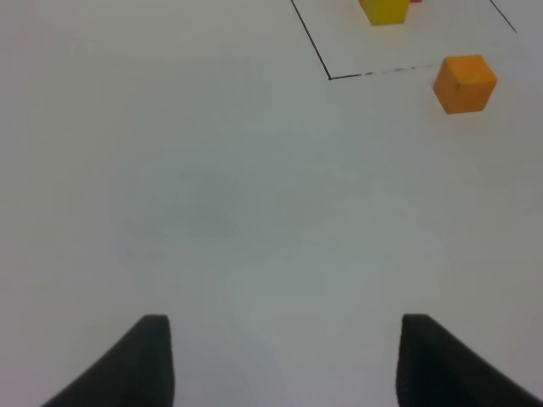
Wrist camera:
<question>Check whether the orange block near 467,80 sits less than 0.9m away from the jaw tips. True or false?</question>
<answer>true</answer>
